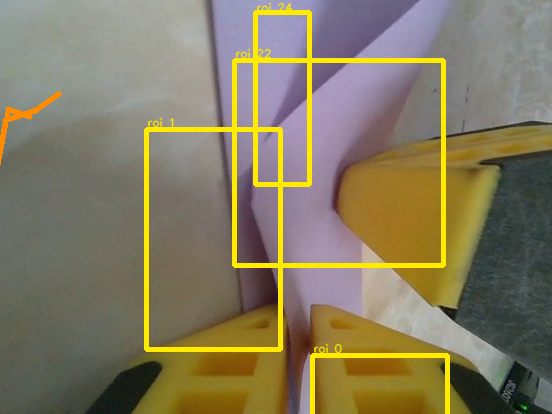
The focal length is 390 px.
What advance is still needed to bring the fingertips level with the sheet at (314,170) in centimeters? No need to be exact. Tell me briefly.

Approx. 2 cm.

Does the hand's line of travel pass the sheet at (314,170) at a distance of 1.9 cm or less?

no

